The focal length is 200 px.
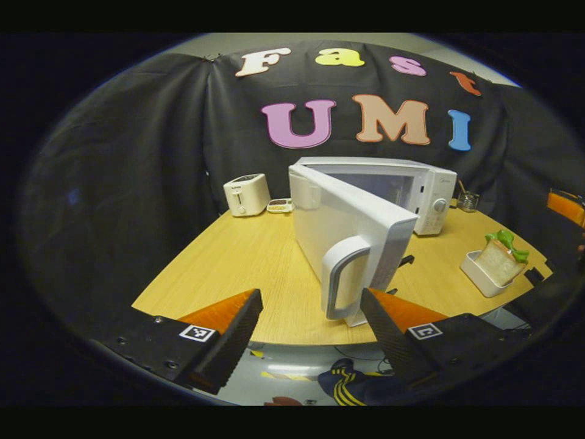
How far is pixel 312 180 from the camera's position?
281mm

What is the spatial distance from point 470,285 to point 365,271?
326mm

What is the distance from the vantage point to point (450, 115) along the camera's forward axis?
52.6 cm

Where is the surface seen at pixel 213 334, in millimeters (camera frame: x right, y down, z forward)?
(-39, 61, 71)

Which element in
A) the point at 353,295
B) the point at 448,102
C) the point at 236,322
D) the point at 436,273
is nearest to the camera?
the point at 236,322

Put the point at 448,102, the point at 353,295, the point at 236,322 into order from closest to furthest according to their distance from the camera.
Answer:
the point at 236,322, the point at 353,295, the point at 448,102

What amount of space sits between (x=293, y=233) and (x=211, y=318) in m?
0.473

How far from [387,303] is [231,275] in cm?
35.9

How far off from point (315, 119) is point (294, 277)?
68.9 cm

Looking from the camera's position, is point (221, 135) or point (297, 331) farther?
point (221, 135)

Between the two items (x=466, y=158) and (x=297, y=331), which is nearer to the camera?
(x=297, y=331)

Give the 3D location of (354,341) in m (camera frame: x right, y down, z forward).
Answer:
(0.083, 0.197, 0.214)

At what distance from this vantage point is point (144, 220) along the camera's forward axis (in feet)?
1.927

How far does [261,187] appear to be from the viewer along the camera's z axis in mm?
733

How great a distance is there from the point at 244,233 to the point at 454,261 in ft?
1.964

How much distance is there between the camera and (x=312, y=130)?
2.381 ft

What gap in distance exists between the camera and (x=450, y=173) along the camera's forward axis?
0.353 metres

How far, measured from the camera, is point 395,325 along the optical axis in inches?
3.13

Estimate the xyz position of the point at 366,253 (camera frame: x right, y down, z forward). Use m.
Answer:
(0.066, 0.035, 0.162)

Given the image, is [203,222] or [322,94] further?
[203,222]

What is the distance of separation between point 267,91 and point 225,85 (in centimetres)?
21.2

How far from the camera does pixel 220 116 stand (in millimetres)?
717

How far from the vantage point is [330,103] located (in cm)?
65.8
